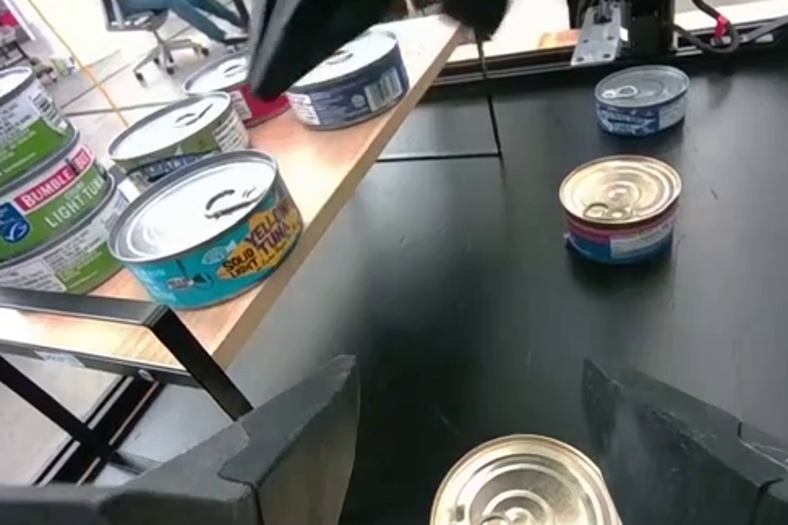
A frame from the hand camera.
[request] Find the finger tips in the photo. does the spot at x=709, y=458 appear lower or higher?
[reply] Lower
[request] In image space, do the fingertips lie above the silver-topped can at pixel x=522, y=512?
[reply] Yep
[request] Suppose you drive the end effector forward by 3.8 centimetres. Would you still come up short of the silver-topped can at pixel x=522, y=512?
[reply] Yep
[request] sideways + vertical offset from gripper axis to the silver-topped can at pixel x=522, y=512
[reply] Right: 3.4 centimetres / down: 12.4 centimetres
